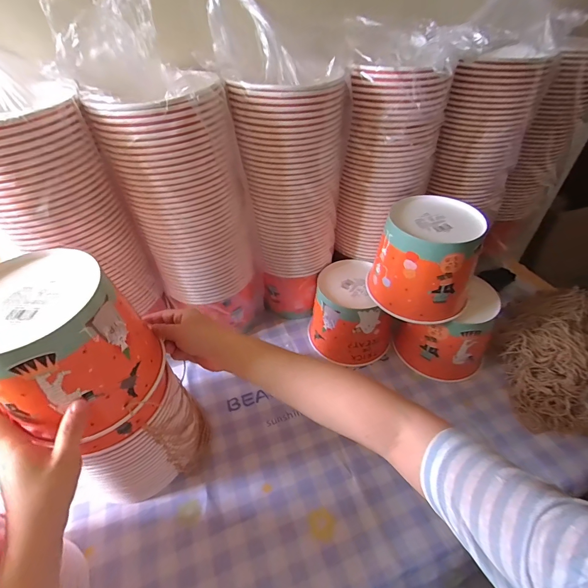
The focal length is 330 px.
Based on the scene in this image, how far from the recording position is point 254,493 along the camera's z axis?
0.46 metres

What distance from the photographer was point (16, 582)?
24.1 cm

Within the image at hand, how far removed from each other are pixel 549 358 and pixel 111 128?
730 mm

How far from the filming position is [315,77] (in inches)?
16.48

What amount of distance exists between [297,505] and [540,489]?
0.30 meters

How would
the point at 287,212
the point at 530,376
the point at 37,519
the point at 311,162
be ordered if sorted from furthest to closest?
the point at 530,376 > the point at 287,212 > the point at 311,162 > the point at 37,519

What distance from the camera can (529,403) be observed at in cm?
54.0

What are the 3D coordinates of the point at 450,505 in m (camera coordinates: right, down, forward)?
(0.130, 0.175, 0.271)

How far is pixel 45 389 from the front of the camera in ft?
0.92

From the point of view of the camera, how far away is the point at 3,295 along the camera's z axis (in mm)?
307

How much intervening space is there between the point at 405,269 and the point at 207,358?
0.957 ft

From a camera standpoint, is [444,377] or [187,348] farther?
[444,377]

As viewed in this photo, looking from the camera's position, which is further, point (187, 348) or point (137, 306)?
point (137, 306)

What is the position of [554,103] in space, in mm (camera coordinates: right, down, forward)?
(467, -341, 586)

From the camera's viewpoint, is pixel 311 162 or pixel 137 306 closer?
pixel 311 162

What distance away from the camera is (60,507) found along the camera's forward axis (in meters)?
0.28

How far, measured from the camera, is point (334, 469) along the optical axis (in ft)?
1.57

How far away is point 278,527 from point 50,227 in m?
0.47

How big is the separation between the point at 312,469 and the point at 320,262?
329mm

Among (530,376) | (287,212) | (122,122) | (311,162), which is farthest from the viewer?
(530,376)

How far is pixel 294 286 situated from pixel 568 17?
0.65 metres

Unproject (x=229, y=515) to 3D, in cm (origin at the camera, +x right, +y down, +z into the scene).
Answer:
(-8.7, 29.8, 44.1)

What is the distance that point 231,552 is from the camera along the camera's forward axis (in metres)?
0.41
